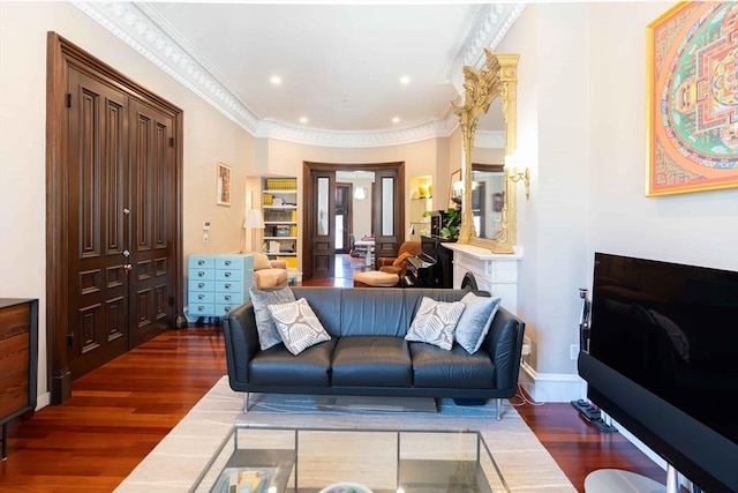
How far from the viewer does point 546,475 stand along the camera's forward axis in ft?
6.76

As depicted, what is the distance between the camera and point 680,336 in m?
1.51

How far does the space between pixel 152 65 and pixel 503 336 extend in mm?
4398

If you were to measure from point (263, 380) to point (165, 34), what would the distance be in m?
3.74

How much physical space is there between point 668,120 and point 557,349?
170 cm

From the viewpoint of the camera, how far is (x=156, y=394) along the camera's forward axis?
3.02 m

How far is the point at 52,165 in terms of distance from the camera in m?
2.85

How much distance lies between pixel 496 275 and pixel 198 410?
252 cm

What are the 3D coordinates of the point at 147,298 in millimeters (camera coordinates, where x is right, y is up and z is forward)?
(-2428, -568, 4273)

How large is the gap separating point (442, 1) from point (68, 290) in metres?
3.97

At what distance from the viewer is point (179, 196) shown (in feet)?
15.5

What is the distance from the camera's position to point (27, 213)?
269 cm

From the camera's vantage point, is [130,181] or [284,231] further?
[284,231]

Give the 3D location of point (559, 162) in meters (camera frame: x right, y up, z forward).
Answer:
(1.42, 0.63, 2.91)

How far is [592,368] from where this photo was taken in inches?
81.0

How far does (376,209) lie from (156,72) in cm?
505

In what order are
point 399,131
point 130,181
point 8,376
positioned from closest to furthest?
point 8,376 → point 130,181 → point 399,131

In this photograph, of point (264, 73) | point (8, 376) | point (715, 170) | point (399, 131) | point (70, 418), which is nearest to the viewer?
point (715, 170)

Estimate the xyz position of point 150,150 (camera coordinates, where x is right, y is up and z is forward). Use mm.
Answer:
(-2362, 1035, 4223)

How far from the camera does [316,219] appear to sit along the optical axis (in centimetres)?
852

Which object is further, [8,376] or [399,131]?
[399,131]

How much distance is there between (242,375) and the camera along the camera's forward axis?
266 cm

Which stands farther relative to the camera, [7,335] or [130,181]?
[130,181]
